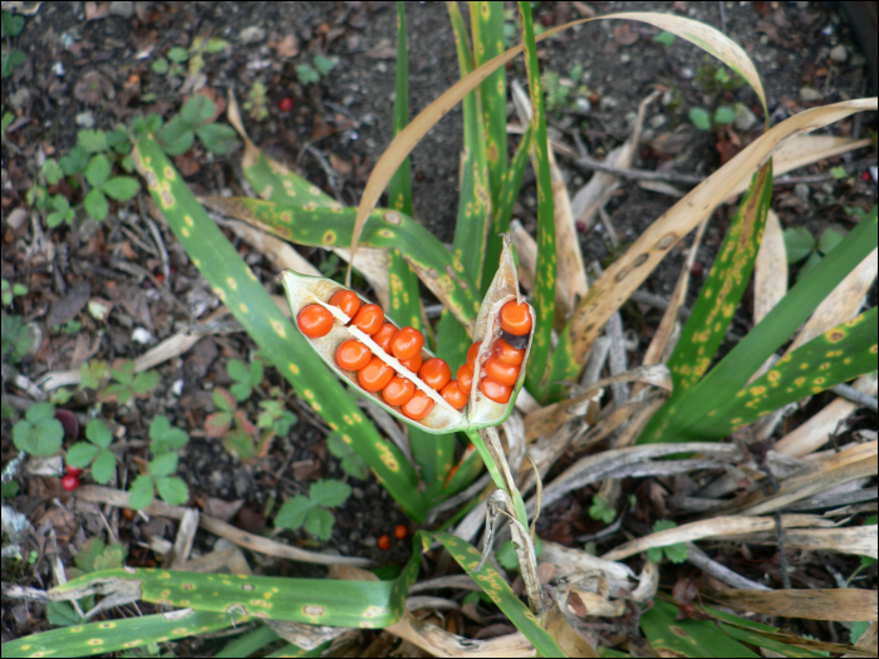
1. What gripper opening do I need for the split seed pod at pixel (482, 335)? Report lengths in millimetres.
I'd estimate 53 mm.
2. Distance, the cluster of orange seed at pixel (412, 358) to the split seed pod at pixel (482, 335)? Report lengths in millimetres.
About 17 mm.
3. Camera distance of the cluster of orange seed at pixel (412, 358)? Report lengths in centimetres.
About 15.4 cm.
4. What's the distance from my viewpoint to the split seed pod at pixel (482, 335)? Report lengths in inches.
Estimated at 6.2 in.
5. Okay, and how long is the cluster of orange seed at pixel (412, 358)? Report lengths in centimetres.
I'd say 5.0 cm.
